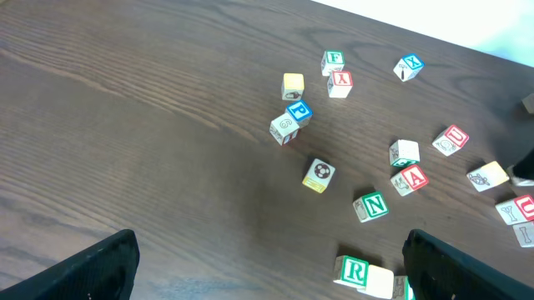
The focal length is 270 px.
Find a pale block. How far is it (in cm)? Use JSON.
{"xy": [449, 142], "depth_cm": 40.2}
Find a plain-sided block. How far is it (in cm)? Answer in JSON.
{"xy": [488, 176], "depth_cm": 37.7}
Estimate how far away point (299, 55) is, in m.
0.48
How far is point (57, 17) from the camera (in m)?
0.47
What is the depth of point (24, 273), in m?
0.30
